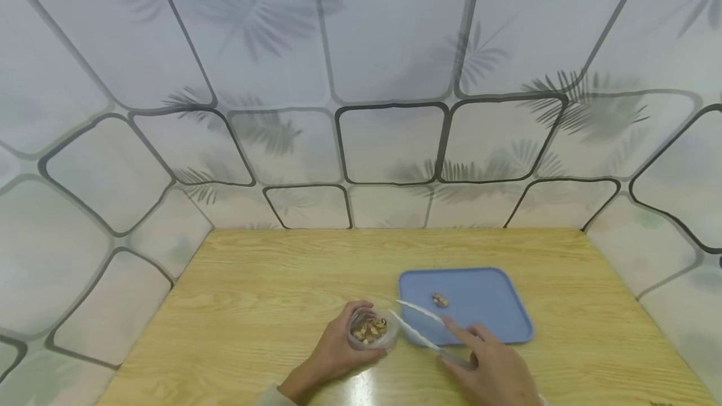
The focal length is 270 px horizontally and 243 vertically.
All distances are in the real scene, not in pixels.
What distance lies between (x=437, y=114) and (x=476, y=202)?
0.909 ft

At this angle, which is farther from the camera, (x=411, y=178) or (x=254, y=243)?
(x=254, y=243)

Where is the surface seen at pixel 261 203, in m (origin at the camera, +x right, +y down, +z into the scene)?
(-0.246, 0.002, 0.680)

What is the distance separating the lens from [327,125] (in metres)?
0.479

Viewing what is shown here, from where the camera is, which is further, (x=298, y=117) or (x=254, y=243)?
(x=254, y=243)

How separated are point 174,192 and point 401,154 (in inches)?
20.15

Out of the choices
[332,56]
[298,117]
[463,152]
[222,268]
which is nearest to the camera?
[332,56]

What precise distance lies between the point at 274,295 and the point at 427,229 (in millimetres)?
412

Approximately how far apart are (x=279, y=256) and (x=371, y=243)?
0.756 feet

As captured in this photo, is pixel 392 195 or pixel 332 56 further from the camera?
pixel 392 195

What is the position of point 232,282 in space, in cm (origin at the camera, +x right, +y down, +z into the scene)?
(-29.3, 20.3, 62.0)

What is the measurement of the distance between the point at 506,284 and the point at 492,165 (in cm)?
27.6

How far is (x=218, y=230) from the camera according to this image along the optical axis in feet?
2.414

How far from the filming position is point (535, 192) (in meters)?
0.602

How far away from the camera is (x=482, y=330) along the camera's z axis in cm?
41.4

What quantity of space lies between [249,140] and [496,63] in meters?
0.435

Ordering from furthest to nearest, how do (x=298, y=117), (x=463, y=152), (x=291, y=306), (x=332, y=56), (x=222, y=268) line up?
(x=222, y=268) > (x=291, y=306) > (x=463, y=152) > (x=298, y=117) > (x=332, y=56)

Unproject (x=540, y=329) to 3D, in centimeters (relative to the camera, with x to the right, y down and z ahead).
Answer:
(33.6, 26.2, 50.5)

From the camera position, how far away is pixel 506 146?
507mm

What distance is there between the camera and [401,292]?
0.574 meters

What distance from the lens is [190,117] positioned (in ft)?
1.610

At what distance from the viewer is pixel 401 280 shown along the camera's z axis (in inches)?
23.54

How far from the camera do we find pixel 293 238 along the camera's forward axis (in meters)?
0.721
